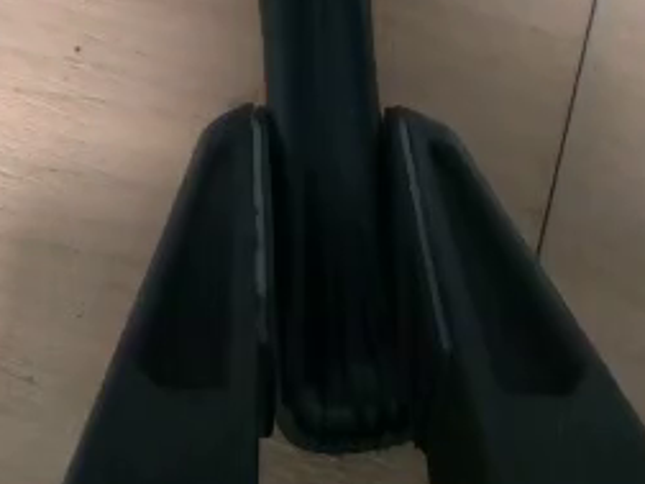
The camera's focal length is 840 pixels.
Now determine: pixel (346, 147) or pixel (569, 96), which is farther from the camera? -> pixel (569, 96)
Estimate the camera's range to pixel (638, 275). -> 131 mm
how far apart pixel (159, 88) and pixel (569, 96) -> 66 mm
